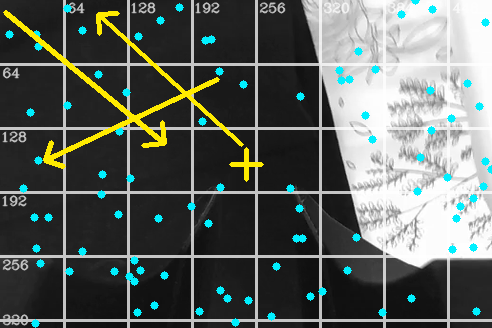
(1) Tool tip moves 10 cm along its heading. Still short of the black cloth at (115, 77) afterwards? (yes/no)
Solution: no
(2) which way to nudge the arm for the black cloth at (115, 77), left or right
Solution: left
